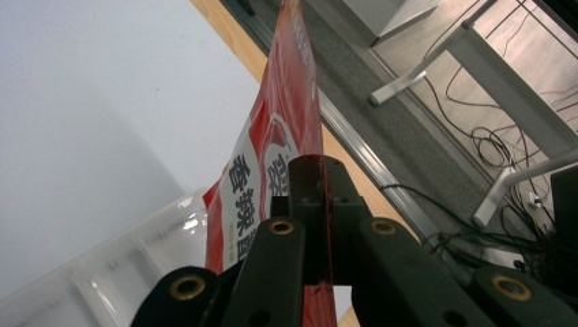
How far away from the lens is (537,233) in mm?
1533

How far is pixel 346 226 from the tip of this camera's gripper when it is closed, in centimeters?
3.6

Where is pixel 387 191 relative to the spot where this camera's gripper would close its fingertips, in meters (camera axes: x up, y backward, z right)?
(-0.119, -1.196, 0.430)

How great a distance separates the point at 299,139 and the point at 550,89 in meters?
2.69

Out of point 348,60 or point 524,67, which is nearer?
point 348,60

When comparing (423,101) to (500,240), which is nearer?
(500,240)

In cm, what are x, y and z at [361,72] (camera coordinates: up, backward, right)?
(47.8, -156.6, 38.9)

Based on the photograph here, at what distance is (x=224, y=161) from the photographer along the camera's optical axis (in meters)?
0.37

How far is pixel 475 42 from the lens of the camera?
1.38 m

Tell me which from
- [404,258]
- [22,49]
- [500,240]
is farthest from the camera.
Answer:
[500,240]

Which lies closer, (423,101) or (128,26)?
(128,26)

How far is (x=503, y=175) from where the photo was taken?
5.211 ft

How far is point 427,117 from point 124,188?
1.62m

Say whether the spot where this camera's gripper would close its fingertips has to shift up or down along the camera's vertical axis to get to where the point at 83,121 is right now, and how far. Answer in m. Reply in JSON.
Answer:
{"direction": "up", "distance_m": 0.053}

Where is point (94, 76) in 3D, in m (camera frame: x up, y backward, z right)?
(0.104, -0.355, -0.234)

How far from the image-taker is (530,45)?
2.20 meters

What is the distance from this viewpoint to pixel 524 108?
137.8 cm

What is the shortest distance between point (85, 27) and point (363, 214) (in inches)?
17.69

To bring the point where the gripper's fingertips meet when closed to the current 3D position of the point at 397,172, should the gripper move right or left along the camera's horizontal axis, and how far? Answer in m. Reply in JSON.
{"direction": "right", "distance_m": 0.501}

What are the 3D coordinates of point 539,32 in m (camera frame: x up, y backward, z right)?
(1.044, -2.343, 1.995)

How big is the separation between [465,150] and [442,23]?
103.2 cm

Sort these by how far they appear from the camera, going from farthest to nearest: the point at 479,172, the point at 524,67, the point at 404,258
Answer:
the point at 524,67 → the point at 479,172 → the point at 404,258

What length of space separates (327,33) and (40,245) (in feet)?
5.23

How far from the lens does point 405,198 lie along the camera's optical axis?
1.33 meters

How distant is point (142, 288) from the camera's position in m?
0.29

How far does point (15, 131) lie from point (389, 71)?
65.46 inches

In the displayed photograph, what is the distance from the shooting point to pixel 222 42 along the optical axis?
44.9 centimetres
